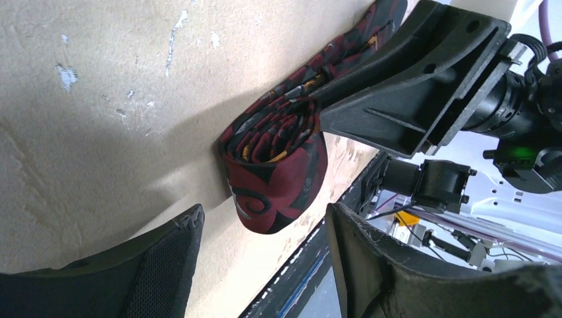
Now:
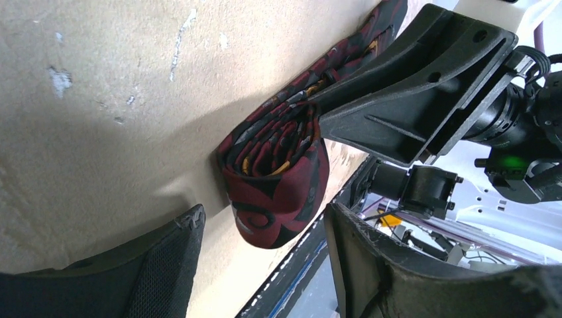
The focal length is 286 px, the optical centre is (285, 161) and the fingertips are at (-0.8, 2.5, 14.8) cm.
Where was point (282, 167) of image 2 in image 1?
[280, 155]
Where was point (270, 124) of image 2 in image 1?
[269, 116]
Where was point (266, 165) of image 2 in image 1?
[264, 154]
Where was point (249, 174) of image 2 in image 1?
[248, 160]
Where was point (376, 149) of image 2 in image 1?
[377, 141]
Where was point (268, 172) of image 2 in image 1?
[266, 159]
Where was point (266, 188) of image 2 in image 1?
[263, 174]
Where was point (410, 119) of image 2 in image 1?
[409, 111]
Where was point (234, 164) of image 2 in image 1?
[234, 151]
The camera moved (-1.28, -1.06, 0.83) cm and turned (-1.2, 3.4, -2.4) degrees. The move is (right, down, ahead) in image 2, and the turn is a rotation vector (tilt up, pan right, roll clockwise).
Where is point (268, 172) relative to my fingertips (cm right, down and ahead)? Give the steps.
Same point in image 1: (266, 159)
Lens distortion: small
Without the rotation = (266, 159) rotated by (1.2, -3.4, 2.4) degrees = (249, 152)
Parallax in y = 152 - 172 = -20 px
Pixels from centre = 152 - 161 = -9 px
Depth = (focal length * move down - pixels from centre * move ahead) / parallax = (286 * (-1.06) - (-9) * 0.83) / (-20) = (-303.16 - (-7.47)) / (-20) = -295.69 / (-20) = 14.8 cm
Right of the camera = (x - centre x) * depth / focal length = (268 - 285) * 14.8 / 286 = -0.9 cm
Down from the camera = (y - centre y) * depth / focal length = (172 - 161) * 14.8 / 286 = 0.6 cm
From the fingertips = (right, down, depth) - fingertips = (-0.9, 0.6, 14.8) - (-0.8, 2.5, 14.8) = (-0.1, -1.9, 0.0) cm
Between the fingers? maybe
